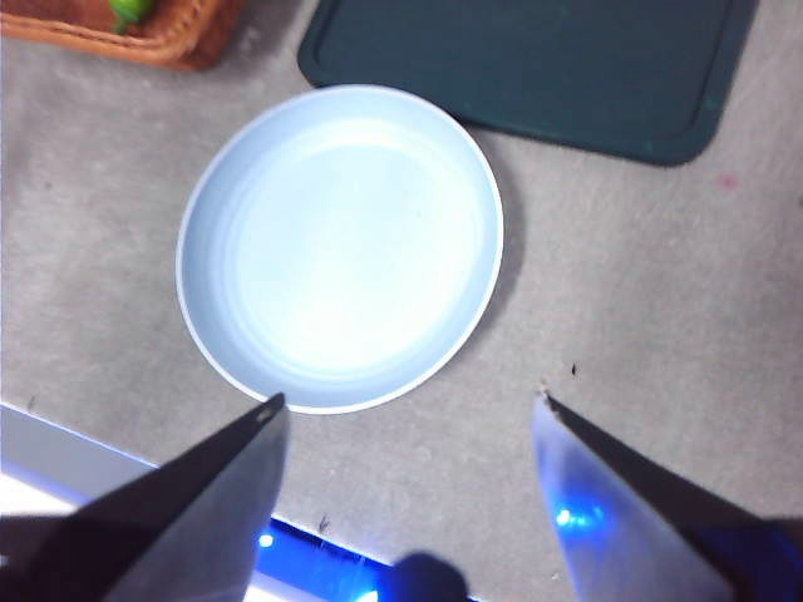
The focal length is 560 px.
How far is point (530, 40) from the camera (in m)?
0.358
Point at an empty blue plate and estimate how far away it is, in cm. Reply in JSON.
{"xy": [338, 245], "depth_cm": 35.9}
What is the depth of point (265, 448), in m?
0.109
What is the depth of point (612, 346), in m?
0.307
